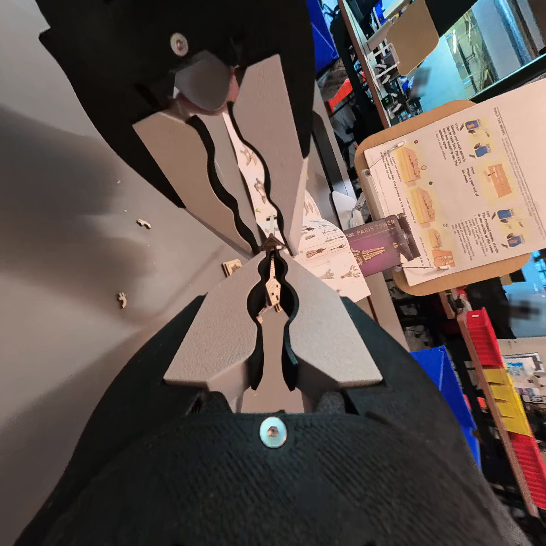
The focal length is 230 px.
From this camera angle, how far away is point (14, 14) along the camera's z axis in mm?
184

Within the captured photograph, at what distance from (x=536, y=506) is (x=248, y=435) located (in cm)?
250.0

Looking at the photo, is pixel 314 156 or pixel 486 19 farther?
pixel 486 19

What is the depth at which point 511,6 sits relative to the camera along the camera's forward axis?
4482 millimetres

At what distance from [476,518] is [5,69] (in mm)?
331

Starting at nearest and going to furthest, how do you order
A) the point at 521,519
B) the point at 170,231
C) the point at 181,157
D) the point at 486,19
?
the point at 181,157
the point at 170,231
the point at 521,519
the point at 486,19

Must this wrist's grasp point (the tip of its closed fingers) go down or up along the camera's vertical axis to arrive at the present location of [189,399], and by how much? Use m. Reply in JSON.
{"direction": "down", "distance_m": 0.047}

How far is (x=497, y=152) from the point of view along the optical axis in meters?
0.418

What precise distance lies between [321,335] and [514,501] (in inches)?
172.58

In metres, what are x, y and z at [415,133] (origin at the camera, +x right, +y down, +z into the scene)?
(0.277, -0.271, 0.446)

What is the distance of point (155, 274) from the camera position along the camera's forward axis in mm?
210

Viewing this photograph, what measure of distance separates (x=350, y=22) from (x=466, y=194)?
1950mm

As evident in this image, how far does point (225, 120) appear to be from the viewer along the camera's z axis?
13.52 inches

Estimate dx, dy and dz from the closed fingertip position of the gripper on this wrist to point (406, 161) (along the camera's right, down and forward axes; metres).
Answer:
(0.262, -0.205, 0.297)

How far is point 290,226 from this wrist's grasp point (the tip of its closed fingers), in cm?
2.4

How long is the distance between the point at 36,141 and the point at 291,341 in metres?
0.242

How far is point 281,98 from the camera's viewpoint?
0.097m

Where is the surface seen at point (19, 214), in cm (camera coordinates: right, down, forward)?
(-17.2, -3.9, 15.5)

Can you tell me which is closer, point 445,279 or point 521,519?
point 445,279

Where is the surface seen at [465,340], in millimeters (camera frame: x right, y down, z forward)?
(1207, 426, 1438)

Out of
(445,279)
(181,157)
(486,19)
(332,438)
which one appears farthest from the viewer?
(486,19)

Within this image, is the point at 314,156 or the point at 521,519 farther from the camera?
the point at 521,519

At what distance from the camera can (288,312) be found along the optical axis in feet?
0.349

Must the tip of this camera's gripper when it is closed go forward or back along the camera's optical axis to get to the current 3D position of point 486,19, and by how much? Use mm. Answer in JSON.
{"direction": "forward", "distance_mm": 4513}

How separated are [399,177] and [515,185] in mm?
196

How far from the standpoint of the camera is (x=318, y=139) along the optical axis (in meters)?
0.602

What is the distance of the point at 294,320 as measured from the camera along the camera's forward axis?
0.083 meters
